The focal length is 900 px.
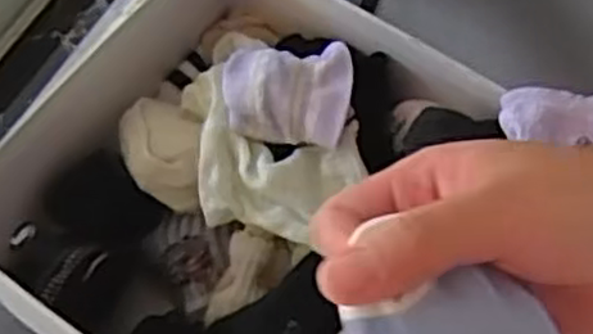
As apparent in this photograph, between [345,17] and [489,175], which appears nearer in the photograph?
[489,175]

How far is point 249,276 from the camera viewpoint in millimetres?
477

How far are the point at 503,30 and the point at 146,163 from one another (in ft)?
0.895

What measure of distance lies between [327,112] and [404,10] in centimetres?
18.7

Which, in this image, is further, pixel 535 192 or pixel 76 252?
pixel 76 252

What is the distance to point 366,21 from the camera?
1.585 feet

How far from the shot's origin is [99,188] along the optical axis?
0.492m

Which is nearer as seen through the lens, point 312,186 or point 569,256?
point 569,256

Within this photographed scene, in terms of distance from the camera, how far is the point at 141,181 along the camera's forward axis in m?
0.477

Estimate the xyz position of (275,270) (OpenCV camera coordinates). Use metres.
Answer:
(-0.011, 0.055, 0.485)

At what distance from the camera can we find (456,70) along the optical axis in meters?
0.472

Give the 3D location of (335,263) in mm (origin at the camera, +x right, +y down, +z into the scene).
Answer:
(11, 27, 252)

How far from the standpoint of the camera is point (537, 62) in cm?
59.0

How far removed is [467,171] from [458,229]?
0.096 feet

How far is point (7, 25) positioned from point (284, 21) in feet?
2.454

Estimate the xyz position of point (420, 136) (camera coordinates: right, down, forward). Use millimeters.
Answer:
(60, -15, 436)

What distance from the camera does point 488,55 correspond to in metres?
0.591

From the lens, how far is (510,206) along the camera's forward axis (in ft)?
0.821

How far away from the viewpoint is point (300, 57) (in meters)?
0.489

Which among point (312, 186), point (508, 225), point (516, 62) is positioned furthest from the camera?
point (516, 62)

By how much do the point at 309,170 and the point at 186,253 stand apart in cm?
8.5

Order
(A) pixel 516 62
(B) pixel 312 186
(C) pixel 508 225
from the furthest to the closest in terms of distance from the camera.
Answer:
(A) pixel 516 62 > (B) pixel 312 186 > (C) pixel 508 225

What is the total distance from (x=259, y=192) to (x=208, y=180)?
0.089ft
